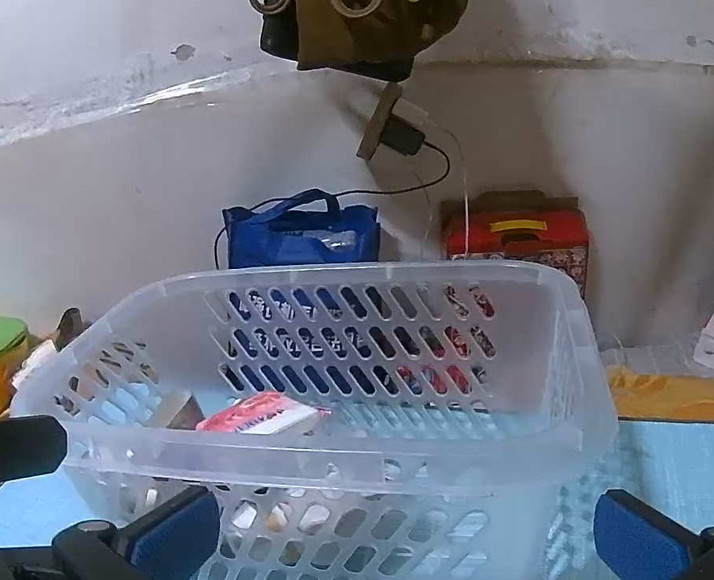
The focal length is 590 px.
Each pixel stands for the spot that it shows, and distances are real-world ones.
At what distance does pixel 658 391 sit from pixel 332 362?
2.001 feet

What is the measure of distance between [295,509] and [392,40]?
0.656 metres

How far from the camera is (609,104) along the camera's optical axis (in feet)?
3.163

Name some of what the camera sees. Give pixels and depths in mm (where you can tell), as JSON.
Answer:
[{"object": "clear slotted plastic basket", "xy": [583, 379]}, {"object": "light blue mat", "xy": [702, 459], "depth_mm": 337}, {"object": "red-and-white packet", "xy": [258, 416], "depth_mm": 299}]

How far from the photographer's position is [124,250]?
1052mm

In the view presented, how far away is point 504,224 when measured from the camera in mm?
1021

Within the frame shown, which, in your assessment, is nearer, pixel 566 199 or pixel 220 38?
pixel 220 38

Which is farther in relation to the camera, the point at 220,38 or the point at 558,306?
the point at 220,38

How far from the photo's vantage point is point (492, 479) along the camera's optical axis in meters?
0.191

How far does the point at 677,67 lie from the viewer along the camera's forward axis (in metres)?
0.929

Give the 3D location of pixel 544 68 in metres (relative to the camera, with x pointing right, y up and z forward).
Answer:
(0.315, 0.393, 0.946)

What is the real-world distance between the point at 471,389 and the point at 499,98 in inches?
28.59

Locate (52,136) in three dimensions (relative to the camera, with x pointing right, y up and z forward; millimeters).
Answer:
(-561, 293, 962)

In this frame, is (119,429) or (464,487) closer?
(464,487)

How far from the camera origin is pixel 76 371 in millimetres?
312

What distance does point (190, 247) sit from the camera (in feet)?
3.452

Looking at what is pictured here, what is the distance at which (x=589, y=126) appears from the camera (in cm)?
98.2

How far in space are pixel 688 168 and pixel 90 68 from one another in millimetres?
1120
